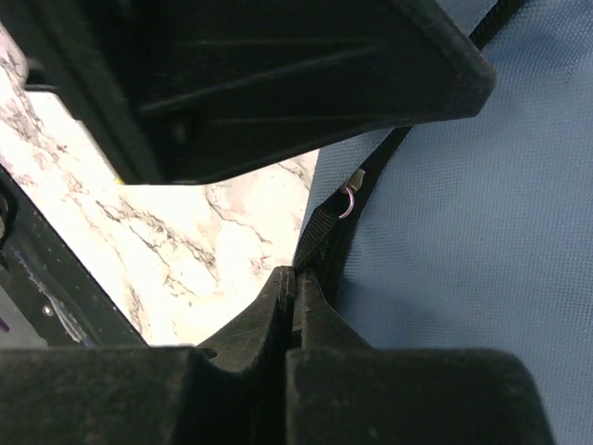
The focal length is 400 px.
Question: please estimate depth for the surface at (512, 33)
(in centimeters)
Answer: Roughly 12.7 cm.

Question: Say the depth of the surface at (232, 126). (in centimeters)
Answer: Somewhere near 9.3 cm.

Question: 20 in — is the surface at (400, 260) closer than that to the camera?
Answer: Yep.

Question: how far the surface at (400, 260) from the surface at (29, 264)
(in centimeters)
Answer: Estimated: 38.8 cm.

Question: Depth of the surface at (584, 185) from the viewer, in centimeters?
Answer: 12.5 cm.

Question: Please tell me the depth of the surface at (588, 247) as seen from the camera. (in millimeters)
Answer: Its depth is about 127 mm.

